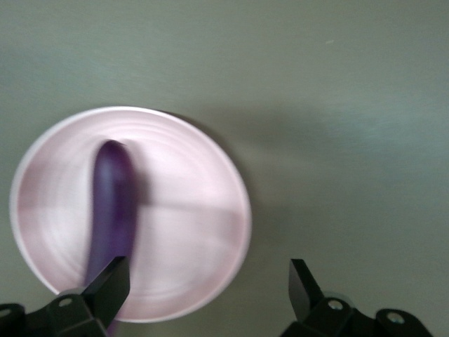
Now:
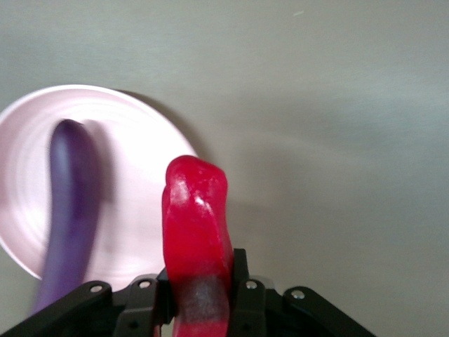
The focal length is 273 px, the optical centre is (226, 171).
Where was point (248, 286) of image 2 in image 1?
on the gripper
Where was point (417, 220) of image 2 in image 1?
[429, 223]
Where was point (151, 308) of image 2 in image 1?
on the gripper
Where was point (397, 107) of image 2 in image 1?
[409, 123]
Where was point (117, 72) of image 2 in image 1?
[154, 93]
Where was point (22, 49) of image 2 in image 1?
[59, 72]
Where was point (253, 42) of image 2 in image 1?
[284, 66]
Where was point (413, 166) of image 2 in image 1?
[424, 175]
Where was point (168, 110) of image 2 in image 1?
[203, 129]
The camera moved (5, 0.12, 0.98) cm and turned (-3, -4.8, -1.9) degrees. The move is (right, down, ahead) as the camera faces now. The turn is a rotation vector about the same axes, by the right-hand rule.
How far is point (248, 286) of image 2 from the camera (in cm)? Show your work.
In image 1: it moves with the camera, so can't triangulate
Depth by eye ≈ 11.6 cm
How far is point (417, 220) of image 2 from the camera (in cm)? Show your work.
In image 1: (429, 223)
Lens distortion: small
Corrected for the turn = (429, 223) rotated by (3, 4.8, 1.9) degrees = (463, 219)
Disparity in x = 463 − 417 = 46 px
Pixels from centre = 463 − 226 = 237 px
Depth = (focal length × move right − pixels from centre × move ahead) ÷ disparity = (273 × 5 − 237 × 0.98) ÷ 46 = (1365 − 232.26) ÷ 46 = 1132.74 ÷ 46 = 24.6 cm
